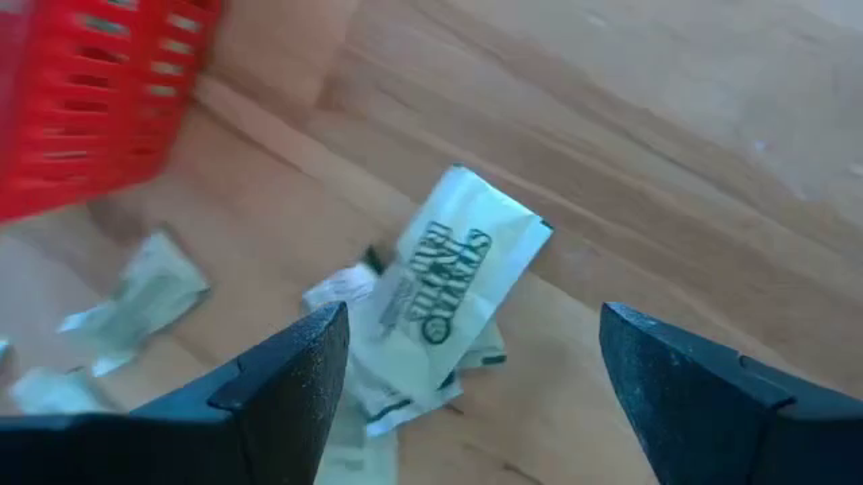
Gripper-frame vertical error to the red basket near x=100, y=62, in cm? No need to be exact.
Up: 6 centimetres.

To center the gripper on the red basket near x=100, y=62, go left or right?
Left.

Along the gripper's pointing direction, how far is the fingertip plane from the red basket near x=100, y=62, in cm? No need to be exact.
2 centimetres.

